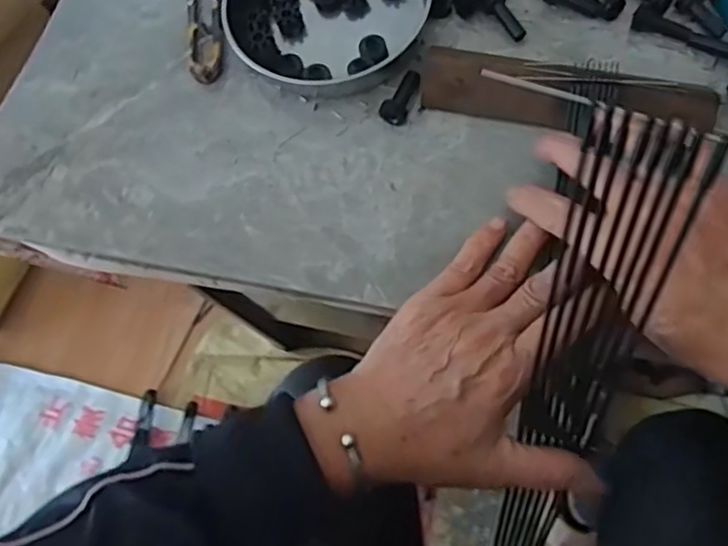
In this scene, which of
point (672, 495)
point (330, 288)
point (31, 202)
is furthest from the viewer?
point (672, 495)

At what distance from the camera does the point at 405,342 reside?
346mm

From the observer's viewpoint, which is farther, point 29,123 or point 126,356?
point 126,356

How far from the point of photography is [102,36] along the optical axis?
46.8cm

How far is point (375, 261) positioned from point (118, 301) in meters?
0.968

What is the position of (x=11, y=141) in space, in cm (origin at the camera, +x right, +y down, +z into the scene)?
(-23.8, -9.2, 44.8)

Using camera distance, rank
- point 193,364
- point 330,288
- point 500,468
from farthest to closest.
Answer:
point 193,364 > point 330,288 > point 500,468

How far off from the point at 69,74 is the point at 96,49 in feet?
0.090

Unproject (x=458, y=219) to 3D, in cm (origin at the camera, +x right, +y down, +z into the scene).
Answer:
(5.9, -3.4, 38.6)

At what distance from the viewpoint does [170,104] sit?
17.21 inches

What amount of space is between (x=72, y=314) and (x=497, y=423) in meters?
1.101

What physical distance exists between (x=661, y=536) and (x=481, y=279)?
0.316 m

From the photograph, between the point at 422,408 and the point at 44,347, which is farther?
the point at 44,347

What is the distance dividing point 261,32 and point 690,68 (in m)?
0.297

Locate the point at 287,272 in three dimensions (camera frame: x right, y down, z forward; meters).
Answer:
(-0.044, -0.003, 0.390)

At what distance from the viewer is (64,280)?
4.141ft

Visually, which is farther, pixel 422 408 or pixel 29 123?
pixel 29 123

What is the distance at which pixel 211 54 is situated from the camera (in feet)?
1.440

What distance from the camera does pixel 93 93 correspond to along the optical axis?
0.451m

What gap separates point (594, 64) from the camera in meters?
0.371

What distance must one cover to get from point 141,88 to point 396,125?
7.23 inches

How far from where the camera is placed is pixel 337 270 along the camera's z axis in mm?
385

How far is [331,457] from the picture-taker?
0.321 meters
